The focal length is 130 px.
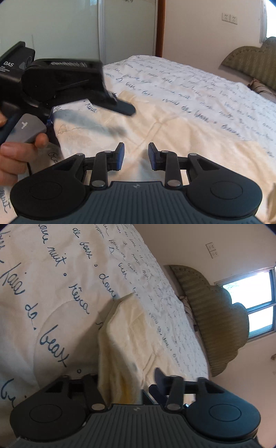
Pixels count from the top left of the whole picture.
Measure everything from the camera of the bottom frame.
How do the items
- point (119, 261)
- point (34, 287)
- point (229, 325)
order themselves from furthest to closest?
point (229, 325), point (119, 261), point (34, 287)

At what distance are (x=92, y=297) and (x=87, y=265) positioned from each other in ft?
0.177

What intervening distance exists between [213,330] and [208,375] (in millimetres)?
837

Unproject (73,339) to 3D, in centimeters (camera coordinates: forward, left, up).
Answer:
(12.4, 6.5, 0.0)

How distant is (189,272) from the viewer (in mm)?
1161

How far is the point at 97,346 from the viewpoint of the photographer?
14.9cm

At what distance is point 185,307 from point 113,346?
1237 millimetres

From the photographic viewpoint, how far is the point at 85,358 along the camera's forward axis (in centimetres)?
13.2

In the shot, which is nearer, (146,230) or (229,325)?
(146,230)

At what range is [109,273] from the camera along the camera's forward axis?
7.72 inches

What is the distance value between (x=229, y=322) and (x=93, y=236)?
1.806 m

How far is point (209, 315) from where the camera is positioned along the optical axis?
1.430 meters

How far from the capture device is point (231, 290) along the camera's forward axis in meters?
1.182

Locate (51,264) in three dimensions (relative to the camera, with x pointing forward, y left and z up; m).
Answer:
(0.107, 0.099, 0.089)

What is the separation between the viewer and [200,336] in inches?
64.91

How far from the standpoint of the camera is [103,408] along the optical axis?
60 millimetres

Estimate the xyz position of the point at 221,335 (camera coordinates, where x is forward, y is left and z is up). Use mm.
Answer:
(1566, -1226, 62)

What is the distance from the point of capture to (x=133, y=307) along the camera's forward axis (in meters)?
0.186

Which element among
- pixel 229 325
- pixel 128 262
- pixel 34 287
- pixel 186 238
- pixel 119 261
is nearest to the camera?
pixel 34 287

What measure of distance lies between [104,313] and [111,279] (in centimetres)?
6.9

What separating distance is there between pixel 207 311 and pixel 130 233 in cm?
138.7

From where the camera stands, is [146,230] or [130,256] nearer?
[130,256]

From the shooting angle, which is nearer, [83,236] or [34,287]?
[34,287]
